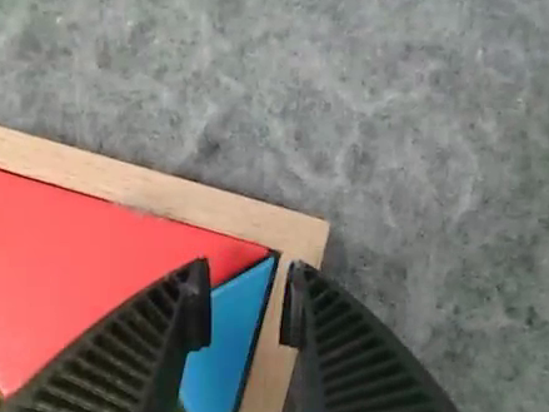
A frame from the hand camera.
What's the distance from my viewpoint to the blue triangle near column 229, row 357?
(A) 9.2 inches
(B) 5.3 inches
(C) 3.1 inches
(D) 1.8 inches
=> B
Checking: how far is the spot at pixel column 225, row 148 from my camera right now?
(A) 5.9 inches
(B) 10.6 inches
=> A
The spot at pixel column 327, row 158 is how far from the camera?
(A) 10.4 inches
(B) 32.1 inches
(C) 18.3 inches
(D) 5.9 inches
=> D
Could you work out the distance between the spot at pixel column 463, row 195 and the blue triangle near column 229, row 357?
(A) 1.8 inches
(B) 2.9 inches
(C) 1.1 inches
=> B
How much distance separates the camera from the spot at pixel column 463, row 195?
(A) 6.0 inches
(B) 10.9 inches
=> A
Estimate how far from the lens the spot at pixel column 464, row 227 is.
(A) 6.0 inches
(B) 3.3 inches
=> A
For the log: distance between the spot at pixel column 273, row 6 and the spot at pixel column 266, row 327?
(A) 1.5 inches
(B) 0.7 inches
(C) 0.3 inches
(D) 3.3 inches
=> D
